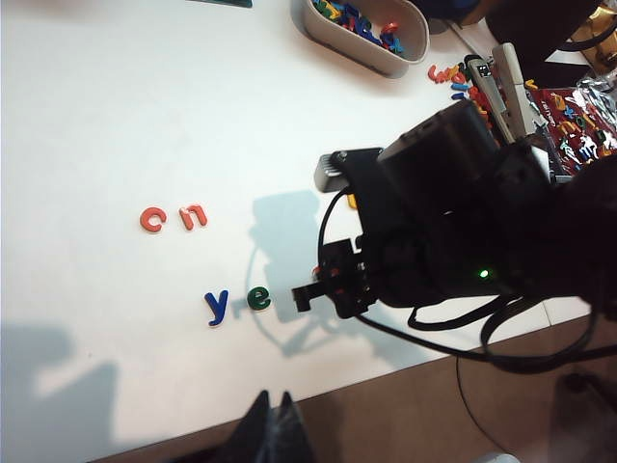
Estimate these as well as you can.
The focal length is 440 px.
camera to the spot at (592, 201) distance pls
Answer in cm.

19.1

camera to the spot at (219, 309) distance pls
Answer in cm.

42.7

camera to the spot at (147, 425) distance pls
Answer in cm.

37.4

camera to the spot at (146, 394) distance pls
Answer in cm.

38.1

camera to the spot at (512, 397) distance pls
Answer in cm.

147.0

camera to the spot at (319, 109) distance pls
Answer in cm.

56.4

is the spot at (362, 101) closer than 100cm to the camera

yes

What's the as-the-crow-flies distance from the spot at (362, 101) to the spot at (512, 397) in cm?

128.1

